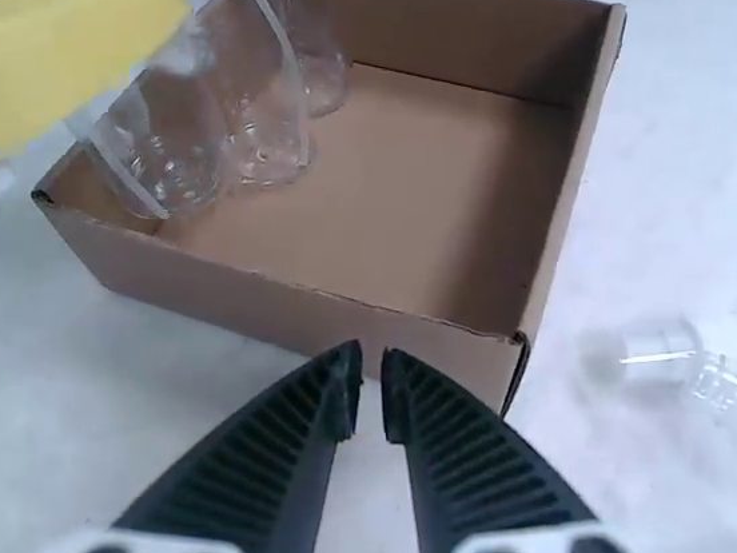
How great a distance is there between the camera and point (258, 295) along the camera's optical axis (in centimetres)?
18.3

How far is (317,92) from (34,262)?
135 mm

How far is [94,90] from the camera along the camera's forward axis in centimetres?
12.2

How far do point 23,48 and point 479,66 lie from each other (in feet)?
0.655

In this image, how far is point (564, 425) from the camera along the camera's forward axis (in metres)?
0.192

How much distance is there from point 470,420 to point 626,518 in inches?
4.00

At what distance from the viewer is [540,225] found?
0.234m

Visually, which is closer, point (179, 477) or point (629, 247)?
point (179, 477)

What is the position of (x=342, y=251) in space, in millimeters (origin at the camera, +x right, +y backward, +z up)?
(-10, -233, 10)

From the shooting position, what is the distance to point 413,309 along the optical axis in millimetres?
217

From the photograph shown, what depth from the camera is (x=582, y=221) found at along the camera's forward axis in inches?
9.29

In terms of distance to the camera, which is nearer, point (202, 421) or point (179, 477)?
point (179, 477)

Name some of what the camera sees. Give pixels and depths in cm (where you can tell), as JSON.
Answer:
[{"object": "box", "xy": [398, 190], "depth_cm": 24.9}, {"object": "clear bottle", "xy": [705, 376]}]

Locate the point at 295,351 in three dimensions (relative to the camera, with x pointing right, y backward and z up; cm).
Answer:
(-2.5, -21.0, -2.6)

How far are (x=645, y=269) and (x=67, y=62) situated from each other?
195mm

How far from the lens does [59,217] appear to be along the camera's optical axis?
0.189 meters

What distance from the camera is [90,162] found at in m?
0.207

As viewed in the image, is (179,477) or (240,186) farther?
(240,186)
